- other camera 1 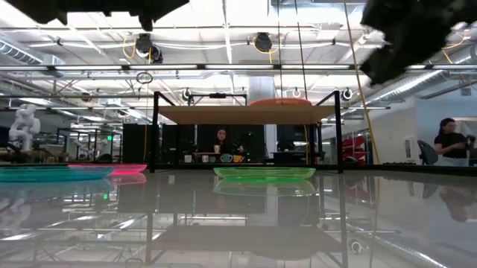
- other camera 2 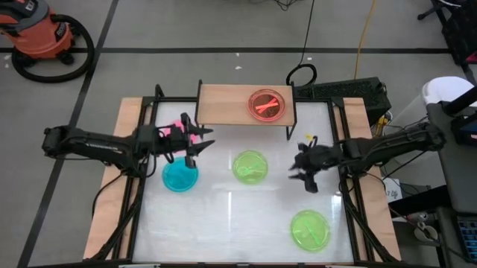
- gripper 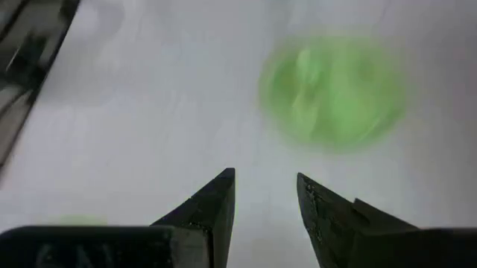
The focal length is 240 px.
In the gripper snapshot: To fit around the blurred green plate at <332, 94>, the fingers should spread 6.2 inches.
